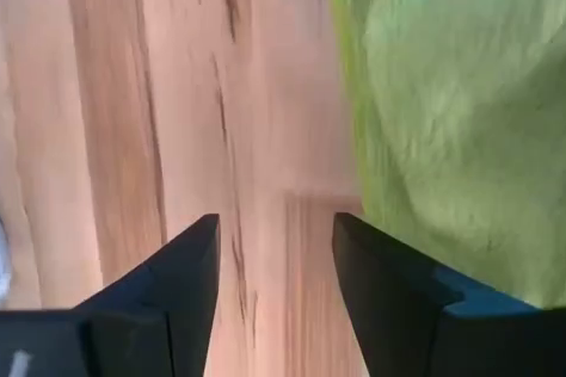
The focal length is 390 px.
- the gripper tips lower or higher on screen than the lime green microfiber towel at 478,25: Lower
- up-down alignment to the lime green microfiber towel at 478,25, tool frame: Up by 54 millimeters
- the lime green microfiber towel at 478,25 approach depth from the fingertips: 19 millimeters
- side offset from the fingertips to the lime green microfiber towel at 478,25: Right by 56 millimeters
